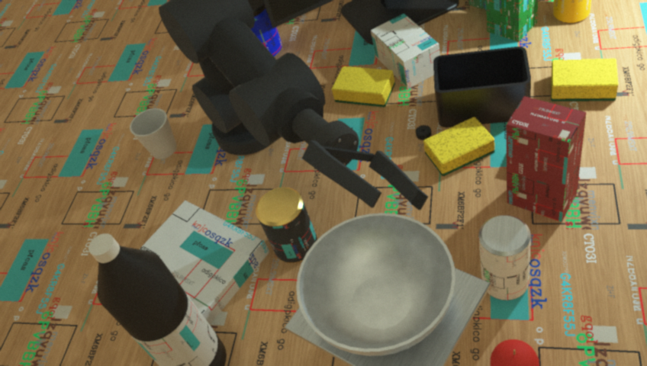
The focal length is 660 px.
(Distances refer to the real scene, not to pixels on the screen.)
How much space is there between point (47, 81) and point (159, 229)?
64.3 centimetres

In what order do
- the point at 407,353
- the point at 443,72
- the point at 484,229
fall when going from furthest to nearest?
the point at 443,72, the point at 484,229, the point at 407,353

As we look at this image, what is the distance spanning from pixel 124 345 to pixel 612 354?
708 mm

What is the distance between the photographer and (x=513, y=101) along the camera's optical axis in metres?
1.112

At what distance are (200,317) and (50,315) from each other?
351 millimetres

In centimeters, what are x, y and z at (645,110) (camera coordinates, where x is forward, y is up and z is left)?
(109.9, 12.1, -53.9)

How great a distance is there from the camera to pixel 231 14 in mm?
1021

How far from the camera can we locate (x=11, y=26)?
174.3 centimetres

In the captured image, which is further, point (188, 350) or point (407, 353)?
point (188, 350)

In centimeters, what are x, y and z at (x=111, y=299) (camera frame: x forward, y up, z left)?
(77.6, -13.7, 25.0)

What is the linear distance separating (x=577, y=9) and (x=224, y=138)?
0.711m

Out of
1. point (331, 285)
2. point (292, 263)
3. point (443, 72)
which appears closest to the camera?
point (331, 285)

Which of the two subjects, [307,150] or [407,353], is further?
[307,150]

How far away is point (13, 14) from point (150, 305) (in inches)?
52.21

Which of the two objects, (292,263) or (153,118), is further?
(153,118)

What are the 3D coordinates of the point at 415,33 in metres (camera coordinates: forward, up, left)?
(1.252, 0.286, -0.175)

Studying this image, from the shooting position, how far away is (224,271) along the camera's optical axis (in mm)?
1033

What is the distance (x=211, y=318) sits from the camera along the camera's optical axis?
1.014 metres

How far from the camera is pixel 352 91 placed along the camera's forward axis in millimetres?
1237

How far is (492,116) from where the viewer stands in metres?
1.142

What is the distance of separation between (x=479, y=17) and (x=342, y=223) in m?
0.822

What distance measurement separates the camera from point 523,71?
1166 millimetres

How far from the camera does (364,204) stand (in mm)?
1102
